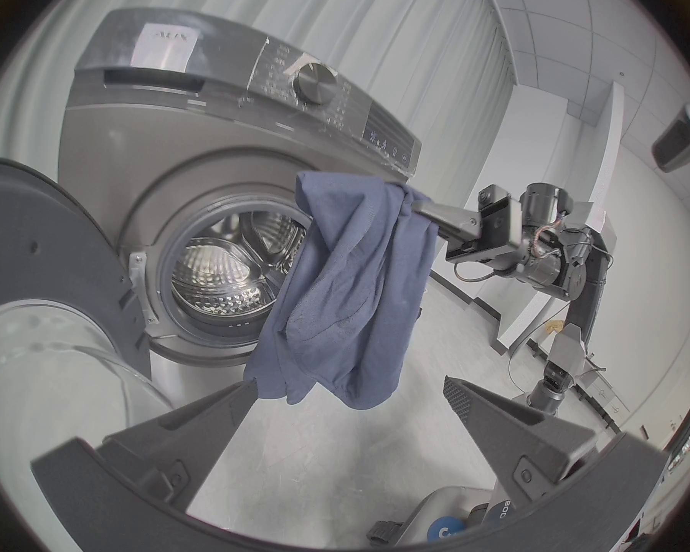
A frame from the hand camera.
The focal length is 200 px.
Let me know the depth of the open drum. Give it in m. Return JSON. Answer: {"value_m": 0.56}
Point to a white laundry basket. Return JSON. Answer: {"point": null}
